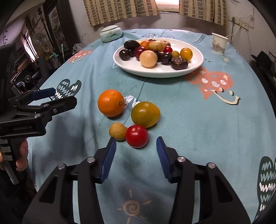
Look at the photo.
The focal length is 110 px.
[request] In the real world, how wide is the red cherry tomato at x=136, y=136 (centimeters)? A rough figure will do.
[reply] 3
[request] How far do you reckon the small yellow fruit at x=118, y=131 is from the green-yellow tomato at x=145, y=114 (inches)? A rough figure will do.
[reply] 2
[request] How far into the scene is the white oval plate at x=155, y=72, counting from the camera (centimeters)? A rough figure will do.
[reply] 19
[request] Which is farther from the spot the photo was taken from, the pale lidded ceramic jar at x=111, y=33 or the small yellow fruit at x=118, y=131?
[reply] pale lidded ceramic jar
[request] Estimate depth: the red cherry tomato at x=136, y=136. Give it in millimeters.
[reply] 131
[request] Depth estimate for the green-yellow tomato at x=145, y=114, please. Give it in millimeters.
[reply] 143
